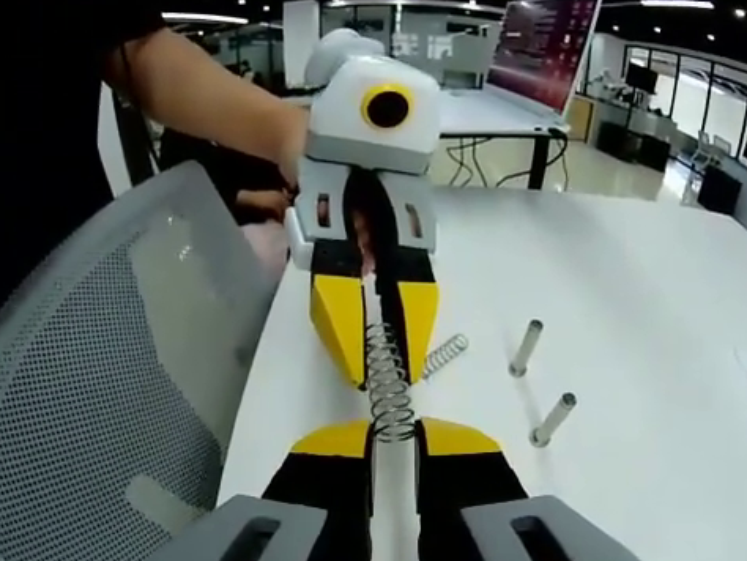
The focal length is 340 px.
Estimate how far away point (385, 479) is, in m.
0.199
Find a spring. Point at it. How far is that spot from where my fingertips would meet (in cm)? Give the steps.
Where the fingertips would meet: pixel (393, 430), depth ≈ 12.5 cm
Spring: pixel (393, 424), depth ≈ 12.2 cm
Ahead = object depth - fingertip depth = 12.2 - 12.5 = -0.3 cm
Right of the fingertips ≈ 0.0 cm
Down from the fingertips ≈ -0.4 cm
Straight-line distance = √(ahead² + right² + down²) = √((-0.3)² + 0.0² + (-0.4)²) = 0.5 cm
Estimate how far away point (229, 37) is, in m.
4.149
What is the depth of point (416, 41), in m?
4.472
